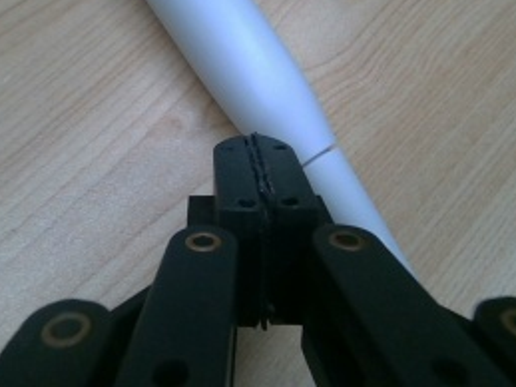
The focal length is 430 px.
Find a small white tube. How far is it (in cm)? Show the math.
Pixel: (240, 58)
Edges: (221, 105), (290, 57)
Size in the image = sqrt((290 - 221)**2 + (105 - 57)**2) = 84 px
Physical size ~ 2.3 cm
Depth = focal length * physical size / size in the image = 430 * 2.3 / 84 = 11.8 cm
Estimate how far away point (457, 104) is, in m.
0.139
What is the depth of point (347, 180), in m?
0.098
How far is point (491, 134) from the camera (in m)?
0.137
